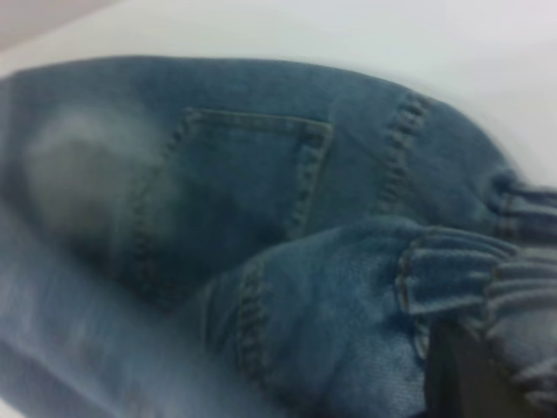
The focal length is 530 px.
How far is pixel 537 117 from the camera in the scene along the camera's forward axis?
0.222 m

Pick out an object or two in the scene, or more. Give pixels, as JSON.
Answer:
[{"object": "back pocket", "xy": [252, 175]}]

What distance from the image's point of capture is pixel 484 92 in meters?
0.238

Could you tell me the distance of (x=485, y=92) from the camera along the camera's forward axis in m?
0.238

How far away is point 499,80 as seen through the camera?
23.4 centimetres

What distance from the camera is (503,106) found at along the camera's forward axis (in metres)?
0.232

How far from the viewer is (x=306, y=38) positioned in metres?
0.305

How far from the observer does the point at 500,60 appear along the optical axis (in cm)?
23.5

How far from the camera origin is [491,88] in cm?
23.6
